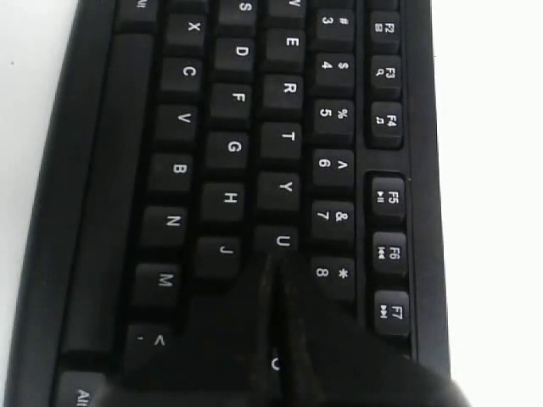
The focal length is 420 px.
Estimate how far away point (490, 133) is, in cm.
17.0
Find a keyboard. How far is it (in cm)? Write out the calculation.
Location: (229, 102)
Edge pixels: (35, 203), (439, 203)
Span in pixels = 439 - 35 = 404 px
Real span ≈ 14.1 cm
Distance from the camera = focal length × real span / span in pixels = 420 × 14.1 / 404 = 14.7 cm
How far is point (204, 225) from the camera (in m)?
0.140
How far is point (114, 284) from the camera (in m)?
0.135
